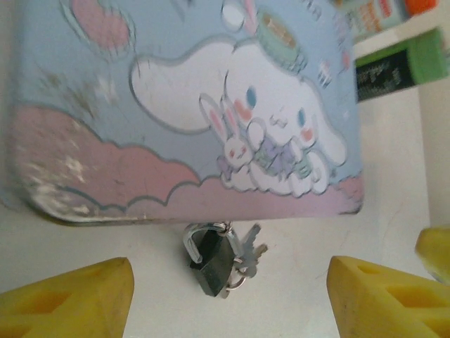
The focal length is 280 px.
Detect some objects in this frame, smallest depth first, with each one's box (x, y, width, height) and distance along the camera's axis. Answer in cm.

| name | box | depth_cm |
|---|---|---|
| blue cartoon tin box | [8, 0, 356, 222] | 7.8 |
| black padlock | [190, 230, 45, 67] | 15.4 |
| yellow object | [416, 228, 34, 56] | 16.1 |
| silver key | [235, 224, 33, 54] | 18.9 |

